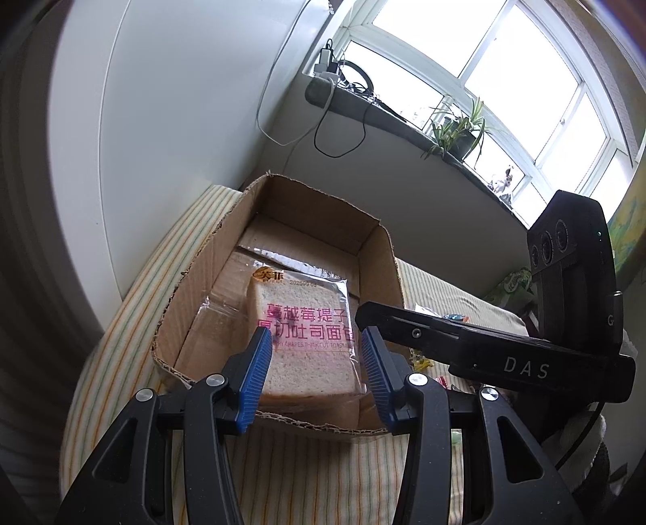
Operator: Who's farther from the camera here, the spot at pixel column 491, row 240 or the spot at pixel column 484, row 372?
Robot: spot at pixel column 491, row 240
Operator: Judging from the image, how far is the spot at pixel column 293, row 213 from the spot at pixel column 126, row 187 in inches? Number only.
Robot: 8.4
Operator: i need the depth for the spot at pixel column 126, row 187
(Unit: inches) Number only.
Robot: 5.0
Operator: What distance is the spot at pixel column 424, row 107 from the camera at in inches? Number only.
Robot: 44.2
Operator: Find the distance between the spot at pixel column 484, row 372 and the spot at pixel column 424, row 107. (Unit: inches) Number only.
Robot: 60.4
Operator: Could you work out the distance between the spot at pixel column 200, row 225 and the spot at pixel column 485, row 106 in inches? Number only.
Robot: 67.3
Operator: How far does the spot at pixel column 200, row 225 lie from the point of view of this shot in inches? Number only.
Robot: 10.5
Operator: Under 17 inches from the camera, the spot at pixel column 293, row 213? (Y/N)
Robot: Y
